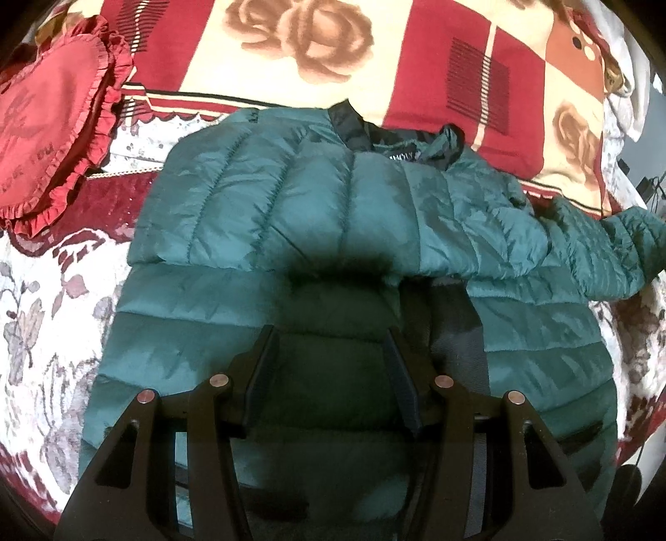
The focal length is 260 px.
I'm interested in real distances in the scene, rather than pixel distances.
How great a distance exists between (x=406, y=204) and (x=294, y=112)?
0.589 feet

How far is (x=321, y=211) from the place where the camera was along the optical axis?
160 millimetres

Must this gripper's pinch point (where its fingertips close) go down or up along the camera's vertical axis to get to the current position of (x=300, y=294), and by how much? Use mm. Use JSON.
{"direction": "up", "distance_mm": 22}

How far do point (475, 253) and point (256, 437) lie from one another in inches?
7.02

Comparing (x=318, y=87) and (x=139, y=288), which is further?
(x=318, y=87)

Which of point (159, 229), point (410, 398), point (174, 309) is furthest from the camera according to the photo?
point (159, 229)

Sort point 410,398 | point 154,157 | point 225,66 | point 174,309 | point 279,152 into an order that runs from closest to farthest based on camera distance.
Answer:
point 410,398, point 174,309, point 279,152, point 225,66, point 154,157

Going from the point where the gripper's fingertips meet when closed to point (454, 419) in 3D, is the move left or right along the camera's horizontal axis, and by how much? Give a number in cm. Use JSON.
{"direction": "right", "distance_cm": 3.6}

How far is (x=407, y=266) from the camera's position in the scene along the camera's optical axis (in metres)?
0.156

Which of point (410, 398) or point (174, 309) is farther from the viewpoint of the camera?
point (174, 309)

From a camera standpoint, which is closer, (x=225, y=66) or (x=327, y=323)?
(x=327, y=323)

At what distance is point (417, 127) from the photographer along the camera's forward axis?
0.907ft

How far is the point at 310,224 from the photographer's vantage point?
0.157 metres

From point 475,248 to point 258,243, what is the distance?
0.497ft

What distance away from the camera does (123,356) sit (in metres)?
0.112

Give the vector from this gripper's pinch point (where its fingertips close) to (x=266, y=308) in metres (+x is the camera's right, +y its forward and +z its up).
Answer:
(-0.036, 0.011, 0.014)

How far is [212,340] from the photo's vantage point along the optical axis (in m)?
0.127

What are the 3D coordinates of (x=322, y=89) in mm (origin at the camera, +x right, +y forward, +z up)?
(-8, 252, 220)

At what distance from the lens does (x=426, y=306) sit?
5.87 inches

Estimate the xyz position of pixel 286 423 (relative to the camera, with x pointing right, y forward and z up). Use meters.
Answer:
(-0.021, 0.105, -0.071)

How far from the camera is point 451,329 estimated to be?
0.140 meters

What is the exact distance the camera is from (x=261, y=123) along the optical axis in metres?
0.211

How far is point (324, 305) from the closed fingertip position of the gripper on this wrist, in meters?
0.023

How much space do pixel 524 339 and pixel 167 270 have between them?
255mm

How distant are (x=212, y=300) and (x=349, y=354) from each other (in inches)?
3.33

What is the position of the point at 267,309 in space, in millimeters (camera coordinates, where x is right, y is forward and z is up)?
(-35, 141, -21)

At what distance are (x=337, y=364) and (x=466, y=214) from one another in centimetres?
16.3
